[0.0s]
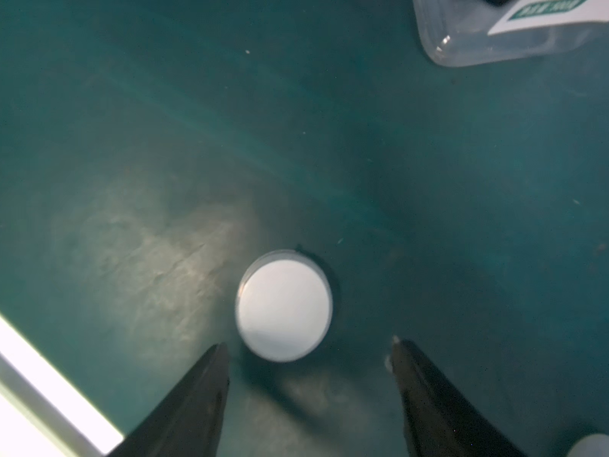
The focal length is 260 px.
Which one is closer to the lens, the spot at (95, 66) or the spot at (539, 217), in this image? spot at (95, 66)
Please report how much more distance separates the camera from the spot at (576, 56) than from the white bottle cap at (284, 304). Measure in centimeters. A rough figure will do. 3
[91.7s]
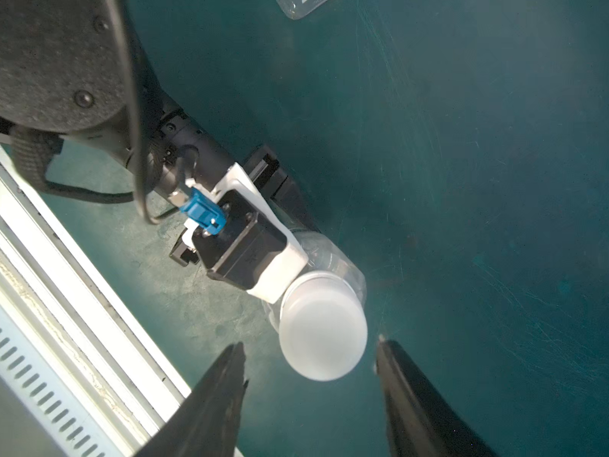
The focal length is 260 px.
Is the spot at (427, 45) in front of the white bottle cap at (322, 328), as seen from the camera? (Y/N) N.
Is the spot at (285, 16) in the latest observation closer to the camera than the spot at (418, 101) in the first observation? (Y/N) N.
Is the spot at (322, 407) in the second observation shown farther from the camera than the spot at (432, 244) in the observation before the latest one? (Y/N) Y.
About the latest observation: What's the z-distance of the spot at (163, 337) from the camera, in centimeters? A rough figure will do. 28
